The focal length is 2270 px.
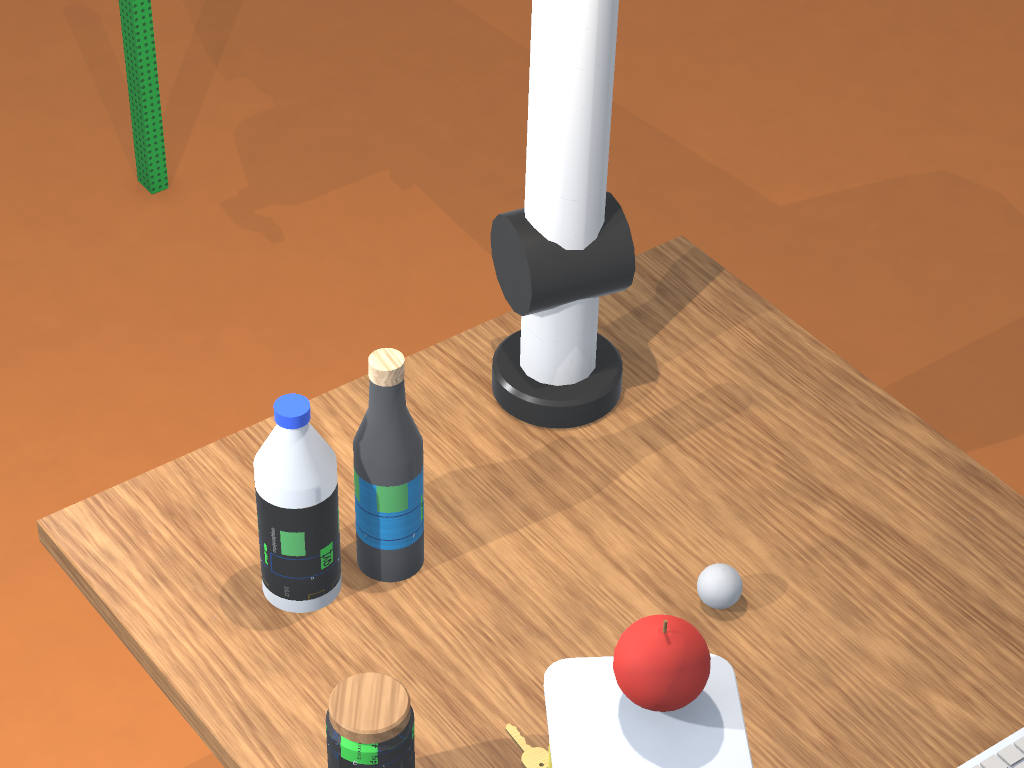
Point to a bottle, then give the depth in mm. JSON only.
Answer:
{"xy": [297, 511], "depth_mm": 1895}

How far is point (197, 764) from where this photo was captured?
2668 mm

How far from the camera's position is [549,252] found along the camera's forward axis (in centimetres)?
204.9

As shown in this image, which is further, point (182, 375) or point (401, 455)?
point (182, 375)

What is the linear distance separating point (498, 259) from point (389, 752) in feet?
1.835

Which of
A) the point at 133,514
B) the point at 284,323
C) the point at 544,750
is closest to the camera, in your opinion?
the point at 544,750

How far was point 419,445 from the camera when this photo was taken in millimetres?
1929

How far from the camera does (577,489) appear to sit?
2.101 metres

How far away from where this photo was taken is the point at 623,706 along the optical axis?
5.028 feet

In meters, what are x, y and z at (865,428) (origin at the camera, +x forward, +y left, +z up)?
(2.174, -0.339, -0.043)

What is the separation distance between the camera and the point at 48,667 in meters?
2.781

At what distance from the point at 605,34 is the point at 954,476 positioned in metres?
0.549

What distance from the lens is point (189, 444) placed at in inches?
121.94

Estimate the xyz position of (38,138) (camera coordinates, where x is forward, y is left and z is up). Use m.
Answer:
(3.652, 0.762, 0.395)

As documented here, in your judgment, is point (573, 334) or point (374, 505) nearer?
point (374, 505)

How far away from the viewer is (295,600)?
1.964 metres

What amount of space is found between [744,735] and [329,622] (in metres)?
0.549

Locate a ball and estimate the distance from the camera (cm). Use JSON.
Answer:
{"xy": [719, 586], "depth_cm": 196.1}

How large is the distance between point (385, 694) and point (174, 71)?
2.254 meters
